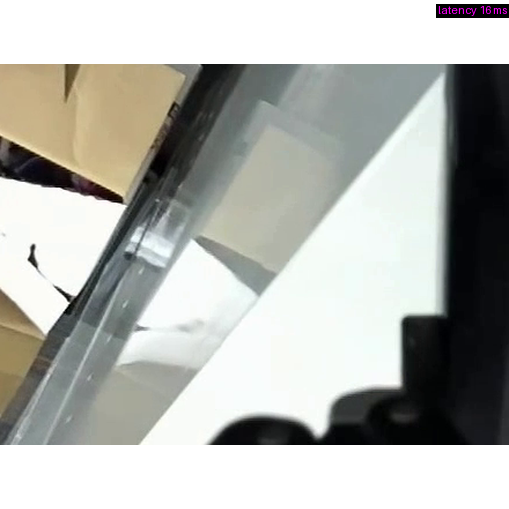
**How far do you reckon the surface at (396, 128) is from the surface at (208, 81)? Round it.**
114cm.

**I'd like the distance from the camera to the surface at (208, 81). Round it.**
135cm.

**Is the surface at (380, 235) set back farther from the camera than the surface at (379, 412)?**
Yes.

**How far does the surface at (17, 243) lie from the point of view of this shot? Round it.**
123cm.

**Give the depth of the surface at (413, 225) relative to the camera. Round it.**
25cm.

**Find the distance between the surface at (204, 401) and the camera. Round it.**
34cm.

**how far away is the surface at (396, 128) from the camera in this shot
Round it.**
23cm.

